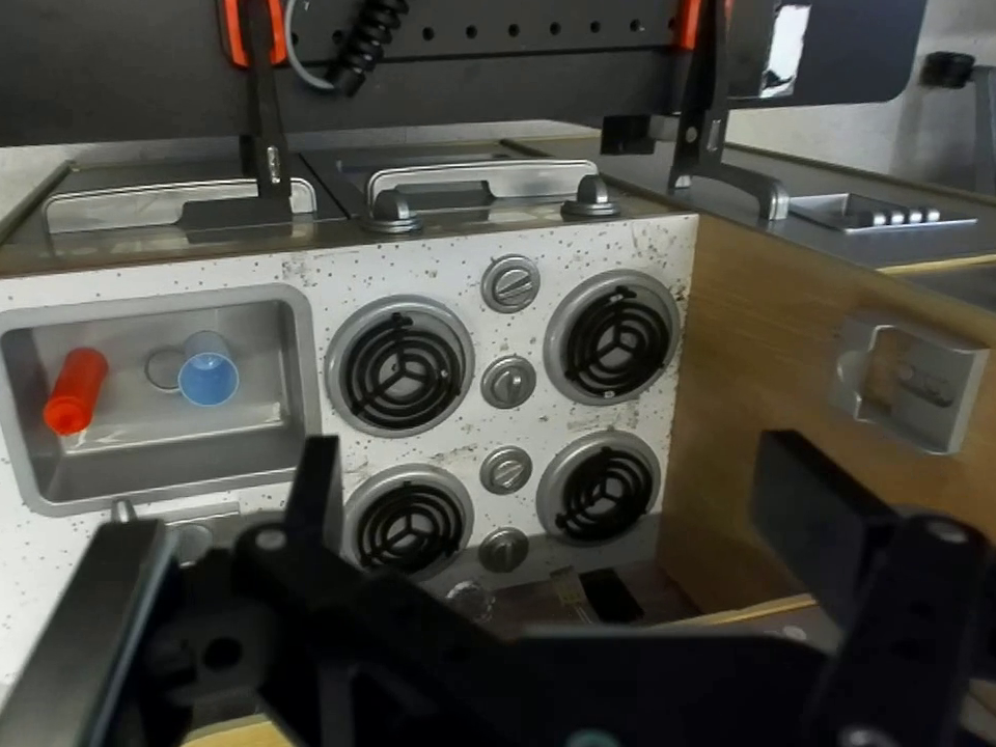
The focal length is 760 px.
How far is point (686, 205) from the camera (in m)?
0.679
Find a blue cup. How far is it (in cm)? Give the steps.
Position in the image: (206, 380)
Edge pixels: (181, 368), (237, 368)
Size in the image = 237 − 181 = 56 px
True size ≈ 4.4 cm
Distance from the camera = focal length × true size ÷ size in the image = 760 × 4.4 ÷ 56 = 59.7 cm
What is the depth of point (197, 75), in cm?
41.3
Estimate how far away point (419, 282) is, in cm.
62.3
